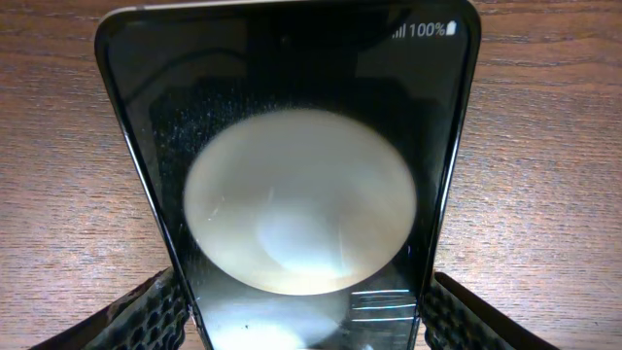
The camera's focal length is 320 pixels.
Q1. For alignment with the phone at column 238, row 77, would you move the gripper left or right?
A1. left

